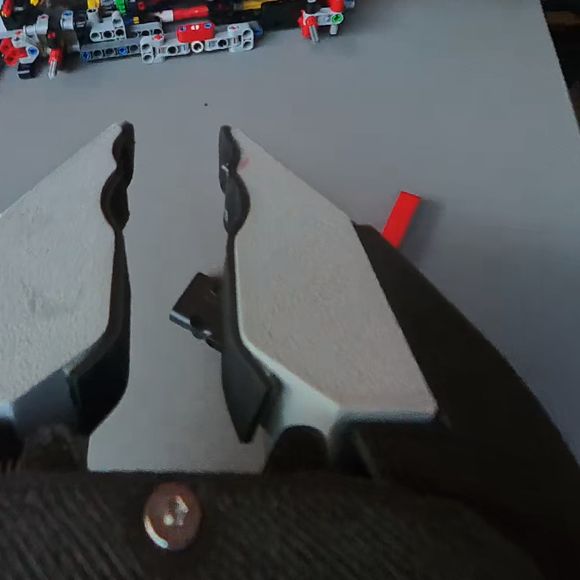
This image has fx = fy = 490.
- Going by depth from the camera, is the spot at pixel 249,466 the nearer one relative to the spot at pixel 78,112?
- Yes
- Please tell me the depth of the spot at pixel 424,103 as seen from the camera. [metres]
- 0.272 m
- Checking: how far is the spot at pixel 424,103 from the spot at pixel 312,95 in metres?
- 0.059 m
